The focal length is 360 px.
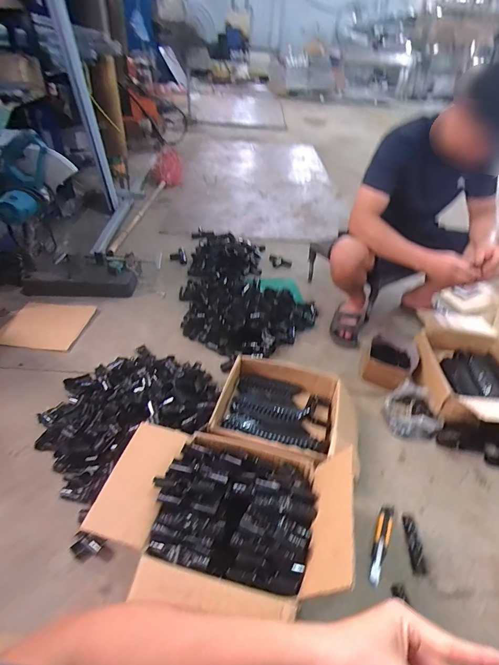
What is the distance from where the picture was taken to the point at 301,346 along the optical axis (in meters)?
1.404

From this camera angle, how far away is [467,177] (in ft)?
3.942

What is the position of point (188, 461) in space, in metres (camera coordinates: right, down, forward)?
(-0.142, 0.303, 0.844)

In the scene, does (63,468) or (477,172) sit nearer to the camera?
(63,468)

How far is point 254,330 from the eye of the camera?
4.342ft

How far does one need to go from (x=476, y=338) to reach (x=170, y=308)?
115.7cm

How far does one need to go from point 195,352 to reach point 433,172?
101.2 cm

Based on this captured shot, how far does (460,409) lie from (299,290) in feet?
2.725

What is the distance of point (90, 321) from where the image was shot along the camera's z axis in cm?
137.2

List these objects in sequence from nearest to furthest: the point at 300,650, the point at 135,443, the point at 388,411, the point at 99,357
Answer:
the point at 300,650 < the point at 135,443 < the point at 388,411 < the point at 99,357

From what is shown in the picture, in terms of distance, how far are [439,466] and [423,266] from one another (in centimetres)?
59.1

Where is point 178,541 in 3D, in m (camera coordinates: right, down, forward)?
(-0.138, 0.408, 0.699)

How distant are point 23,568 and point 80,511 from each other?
14.2 centimetres

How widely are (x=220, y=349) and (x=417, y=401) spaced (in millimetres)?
685

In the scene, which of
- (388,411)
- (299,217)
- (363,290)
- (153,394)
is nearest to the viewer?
(153,394)

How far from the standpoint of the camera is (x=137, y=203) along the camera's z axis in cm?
221.0

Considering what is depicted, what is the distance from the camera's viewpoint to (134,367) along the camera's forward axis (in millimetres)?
1162

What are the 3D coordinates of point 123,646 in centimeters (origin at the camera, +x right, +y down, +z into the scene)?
(-11.2, 27.9, 31.9)

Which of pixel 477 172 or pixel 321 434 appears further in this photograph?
pixel 477 172

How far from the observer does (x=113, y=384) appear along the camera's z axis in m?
1.079

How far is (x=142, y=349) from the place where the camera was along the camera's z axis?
1.256m

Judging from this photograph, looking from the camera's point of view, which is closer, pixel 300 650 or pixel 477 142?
pixel 300 650

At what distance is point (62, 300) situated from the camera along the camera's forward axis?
56.10 inches
